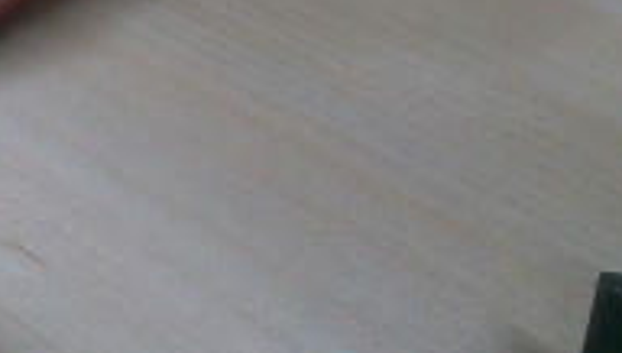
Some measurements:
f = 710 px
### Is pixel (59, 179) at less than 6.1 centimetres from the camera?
no

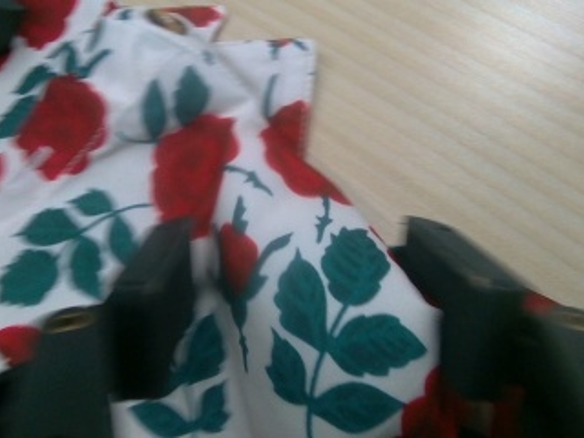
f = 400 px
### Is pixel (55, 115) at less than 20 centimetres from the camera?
yes

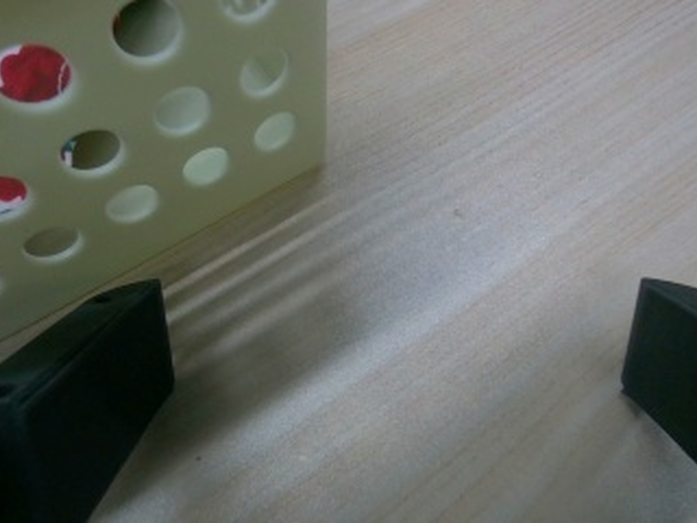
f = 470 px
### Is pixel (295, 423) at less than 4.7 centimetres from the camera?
no

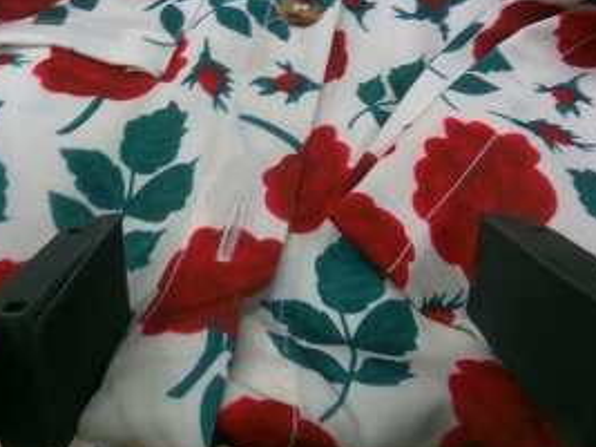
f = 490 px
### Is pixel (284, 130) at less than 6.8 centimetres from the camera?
no

